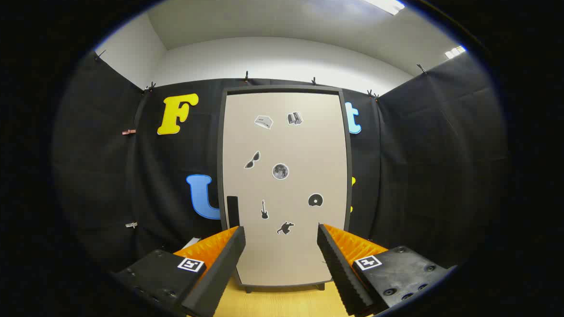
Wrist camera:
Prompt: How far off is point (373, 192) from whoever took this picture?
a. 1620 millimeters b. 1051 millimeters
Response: b

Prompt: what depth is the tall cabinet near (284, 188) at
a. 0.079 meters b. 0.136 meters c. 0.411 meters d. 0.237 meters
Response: c

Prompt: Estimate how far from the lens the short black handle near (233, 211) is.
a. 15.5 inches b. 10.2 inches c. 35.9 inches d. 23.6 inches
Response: a

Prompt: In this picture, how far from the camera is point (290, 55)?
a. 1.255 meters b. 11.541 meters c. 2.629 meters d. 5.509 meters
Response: a

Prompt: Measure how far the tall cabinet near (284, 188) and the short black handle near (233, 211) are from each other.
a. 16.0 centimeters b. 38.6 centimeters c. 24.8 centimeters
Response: a

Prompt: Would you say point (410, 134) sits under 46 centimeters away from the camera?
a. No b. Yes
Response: a

